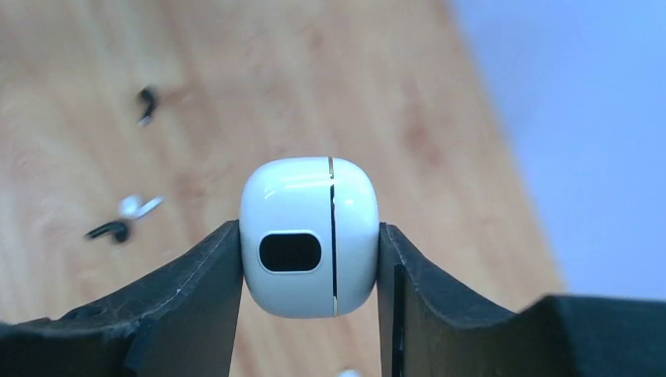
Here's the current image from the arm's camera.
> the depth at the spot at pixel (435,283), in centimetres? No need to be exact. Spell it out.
Nine centimetres.
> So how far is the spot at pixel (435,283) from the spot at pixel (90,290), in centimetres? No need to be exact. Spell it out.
Thirty-one centimetres.
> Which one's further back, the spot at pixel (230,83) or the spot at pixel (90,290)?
The spot at pixel (230,83).
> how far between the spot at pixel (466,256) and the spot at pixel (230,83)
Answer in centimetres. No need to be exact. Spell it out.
Thirty-four centimetres.
